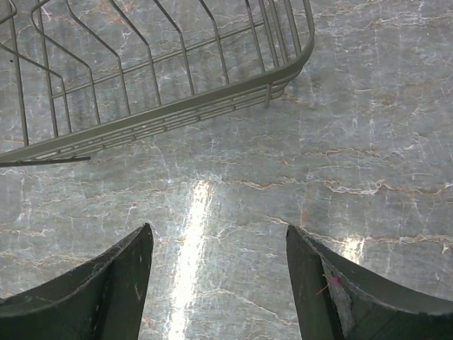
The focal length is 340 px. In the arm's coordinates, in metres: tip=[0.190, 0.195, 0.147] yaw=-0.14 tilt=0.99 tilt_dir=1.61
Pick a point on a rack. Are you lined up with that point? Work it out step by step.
Rack: pixel (84, 66)
Spot straight below the gripper: (265, 229)
Gap right in the image ≈ -0.173 m
Gap up in the image ≈ 0.161 m
Image right, in the arm's axes = (cos(yaw), sin(yaw)) = (cos(-0.14), sin(-0.14)) = (0.990, -0.140)
Image up, in the arm's axes = (-sin(yaw), cos(yaw)) = (0.140, 0.990)
Move = gap right × image right + gap up × image up = -0.173 × (0.990, -0.140) + 0.161 × (0.140, 0.990) = (-0.149, 0.184) m
New position = tip + move = (0.190, 0.195) + (-0.149, 0.184) = (0.041, 0.379) m
Distance to move = √((-0.149)² + 0.184²) = 0.237 m
Lined up (within 0.02 m)? 0.237 ≥ 0.02, so no
